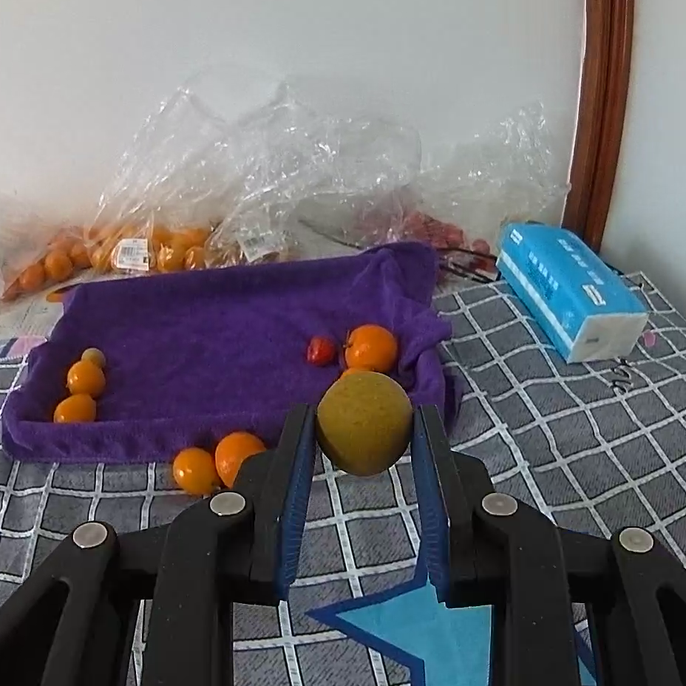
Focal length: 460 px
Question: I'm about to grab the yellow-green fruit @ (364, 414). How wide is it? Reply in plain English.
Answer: A gripper closing on the yellow-green fruit @ (364, 414) needs an opening of about 1.0 in.

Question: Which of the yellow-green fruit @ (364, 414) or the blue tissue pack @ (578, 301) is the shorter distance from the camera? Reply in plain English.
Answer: For the yellow-green fruit @ (364, 414) versus the blue tissue pack @ (578, 301), closer to the camera is the yellow-green fruit.

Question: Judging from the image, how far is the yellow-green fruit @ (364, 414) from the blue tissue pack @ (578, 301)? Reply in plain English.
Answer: The segment joining the yellow-green fruit @ (364, 414) and the blue tissue pack @ (578, 301) has a length of 12.2 in.

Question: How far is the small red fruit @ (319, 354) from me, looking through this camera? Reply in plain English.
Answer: From where the picture was taken, the small red fruit @ (319, 354) is about 14.4 in away.

